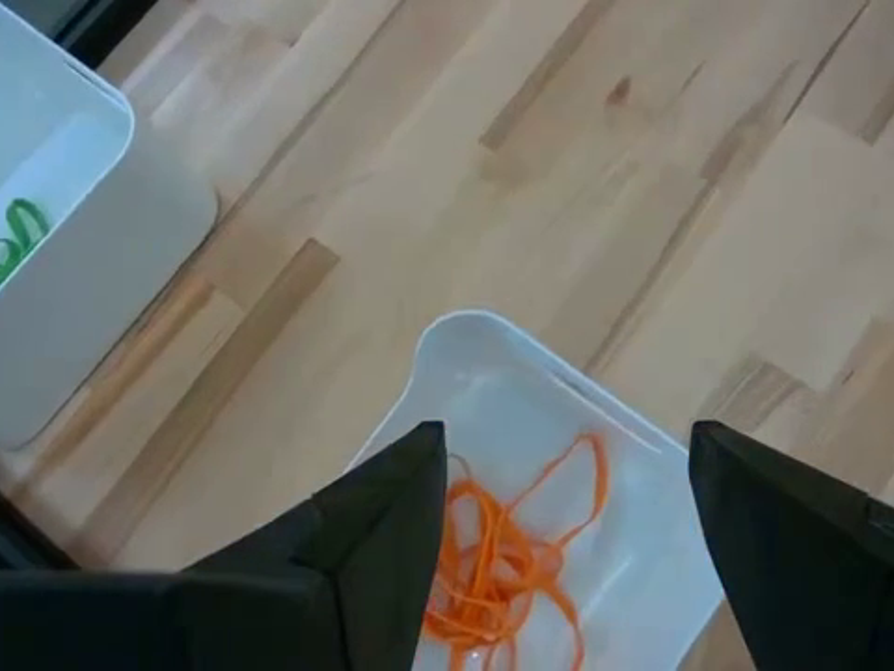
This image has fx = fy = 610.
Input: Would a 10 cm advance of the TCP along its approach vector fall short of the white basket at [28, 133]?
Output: yes
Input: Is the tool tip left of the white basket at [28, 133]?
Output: no
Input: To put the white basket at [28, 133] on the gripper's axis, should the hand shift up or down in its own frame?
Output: up
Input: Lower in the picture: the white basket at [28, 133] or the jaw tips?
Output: the jaw tips
